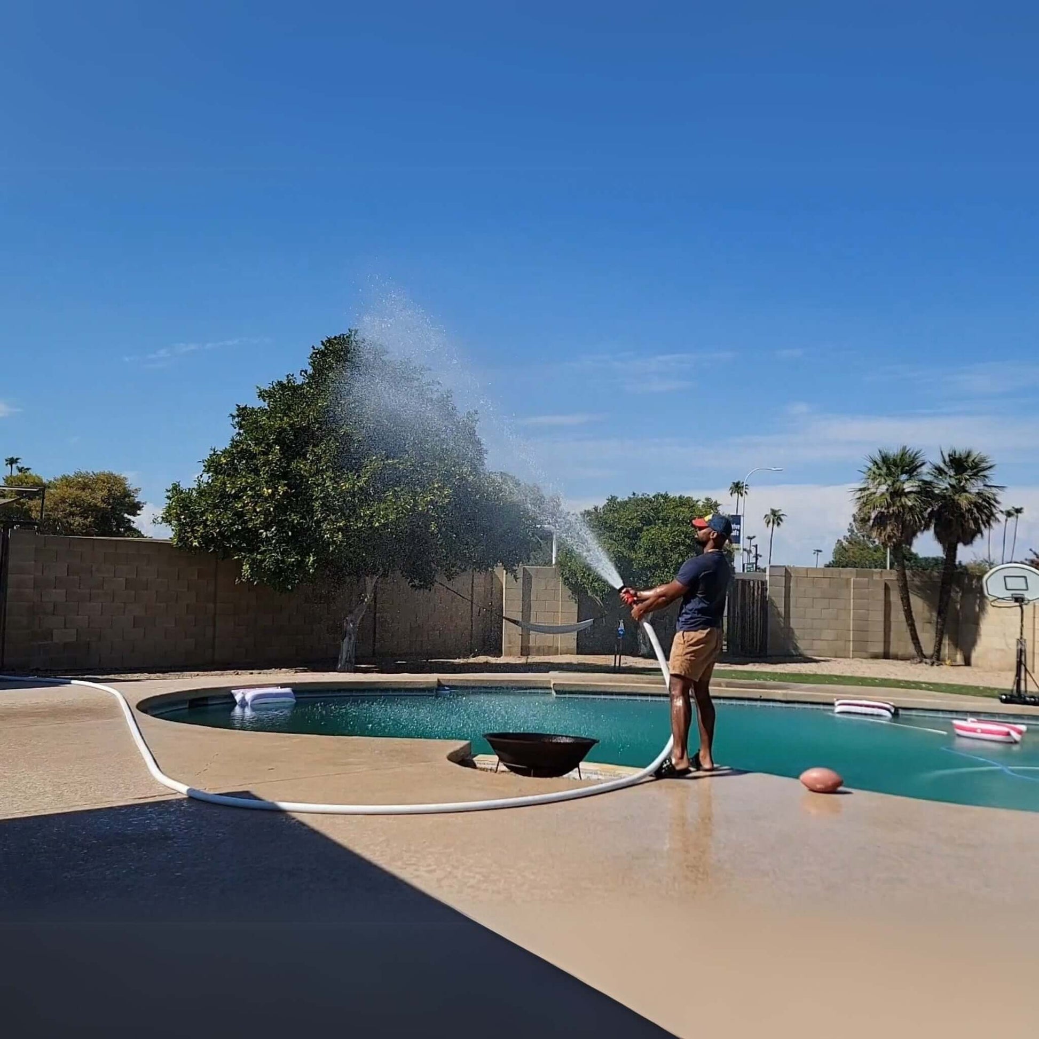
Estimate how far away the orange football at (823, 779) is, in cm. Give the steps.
Edge pixels: (799, 778), (842, 781)
True size: about 26.3 cm
Size in pixels = sqrt((842 - 799)^2 + (781 - 778)^2) = 43 px
Focal length: about 920 px
Distance = focal length * true size / size in pixels = 920 * 26.3 / 43 = 562.7 cm
